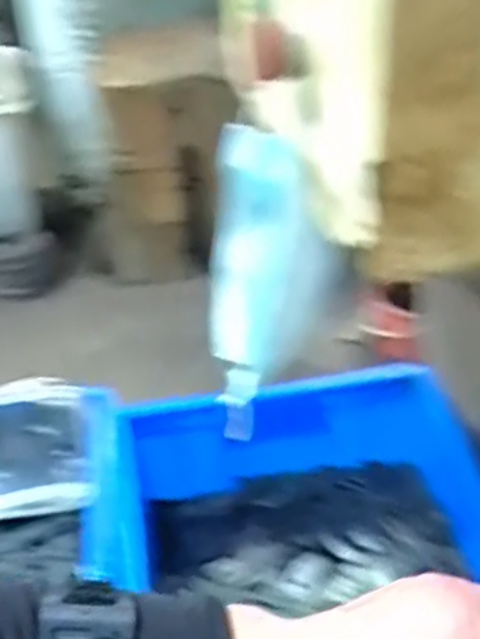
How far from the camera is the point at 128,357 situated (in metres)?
2.23

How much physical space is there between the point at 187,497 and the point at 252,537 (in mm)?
99

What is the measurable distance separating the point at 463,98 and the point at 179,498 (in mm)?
540

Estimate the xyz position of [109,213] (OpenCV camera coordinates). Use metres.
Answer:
(-0.335, -0.268, 2.195)

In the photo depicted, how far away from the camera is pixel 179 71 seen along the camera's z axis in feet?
6.79

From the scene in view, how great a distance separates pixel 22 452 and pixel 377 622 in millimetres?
478

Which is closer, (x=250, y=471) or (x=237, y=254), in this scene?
(x=237, y=254)

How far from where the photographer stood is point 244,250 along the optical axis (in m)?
0.56

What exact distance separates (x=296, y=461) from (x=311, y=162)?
1.336 ft

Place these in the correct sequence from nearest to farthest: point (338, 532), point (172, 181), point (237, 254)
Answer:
point (237, 254) < point (338, 532) < point (172, 181)

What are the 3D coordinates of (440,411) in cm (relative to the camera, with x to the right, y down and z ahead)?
(18.8, 8.7, 79.1)

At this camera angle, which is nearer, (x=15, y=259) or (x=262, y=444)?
(x=262, y=444)

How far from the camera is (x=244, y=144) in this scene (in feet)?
1.69

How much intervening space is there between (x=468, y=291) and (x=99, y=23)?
2022mm

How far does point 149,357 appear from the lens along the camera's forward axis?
2.23m

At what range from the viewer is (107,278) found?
7.450 ft

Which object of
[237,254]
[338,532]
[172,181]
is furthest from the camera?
[172,181]

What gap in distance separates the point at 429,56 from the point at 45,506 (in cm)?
53.7

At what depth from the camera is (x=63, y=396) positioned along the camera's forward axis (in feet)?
2.50

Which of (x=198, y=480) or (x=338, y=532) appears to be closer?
(x=338, y=532)

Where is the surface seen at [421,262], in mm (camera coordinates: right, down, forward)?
(90, -28, 426)

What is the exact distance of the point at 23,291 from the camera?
7.379ft

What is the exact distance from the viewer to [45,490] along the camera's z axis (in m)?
0.76
